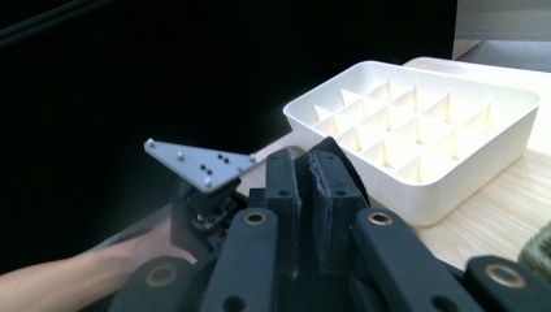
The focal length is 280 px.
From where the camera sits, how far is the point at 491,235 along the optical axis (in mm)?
280

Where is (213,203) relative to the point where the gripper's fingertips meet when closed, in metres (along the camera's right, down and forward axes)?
(-0.061, 0.035, 0.130)

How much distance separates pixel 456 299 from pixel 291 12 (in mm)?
1372

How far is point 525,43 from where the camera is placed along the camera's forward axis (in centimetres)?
166.4

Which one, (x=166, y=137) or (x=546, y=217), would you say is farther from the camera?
(x=166, y=137)

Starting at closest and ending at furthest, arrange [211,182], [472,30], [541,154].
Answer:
1. [211,182]
2. [541,154]
3. [472,30]

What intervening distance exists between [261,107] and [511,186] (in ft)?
3.733

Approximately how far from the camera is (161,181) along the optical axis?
50.98 inches

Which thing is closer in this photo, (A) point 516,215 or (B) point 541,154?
(A) point 516,215

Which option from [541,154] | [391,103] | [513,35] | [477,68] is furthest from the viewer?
[513,35]

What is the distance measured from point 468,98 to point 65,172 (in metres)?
1.303

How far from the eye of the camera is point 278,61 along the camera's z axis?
1.313 m

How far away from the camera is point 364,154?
0.376 meters

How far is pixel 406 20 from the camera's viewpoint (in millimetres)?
1309

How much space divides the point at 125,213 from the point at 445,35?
1618 millimetres

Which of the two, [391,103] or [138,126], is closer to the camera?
[391,103]

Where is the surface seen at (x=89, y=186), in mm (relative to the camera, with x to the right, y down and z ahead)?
(-770, 132, 1160)

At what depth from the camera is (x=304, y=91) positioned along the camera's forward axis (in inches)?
57.01

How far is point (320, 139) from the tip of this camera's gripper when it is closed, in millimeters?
298

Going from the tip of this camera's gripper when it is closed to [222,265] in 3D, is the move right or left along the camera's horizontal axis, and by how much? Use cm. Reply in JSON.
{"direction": "left", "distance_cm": 1.9}

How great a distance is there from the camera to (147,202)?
1310 millimetres

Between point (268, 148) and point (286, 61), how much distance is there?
0.892 m

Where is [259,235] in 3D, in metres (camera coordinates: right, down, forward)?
(-0.003, 0.018, 0.062)

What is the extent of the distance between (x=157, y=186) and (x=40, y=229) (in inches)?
18.42

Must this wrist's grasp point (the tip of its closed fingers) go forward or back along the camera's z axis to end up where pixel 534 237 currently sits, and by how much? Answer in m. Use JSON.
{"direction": "forward", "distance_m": 0.046}

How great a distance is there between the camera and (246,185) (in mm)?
491

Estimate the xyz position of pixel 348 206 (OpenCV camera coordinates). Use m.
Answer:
(0.020, 0.014, 0.076)
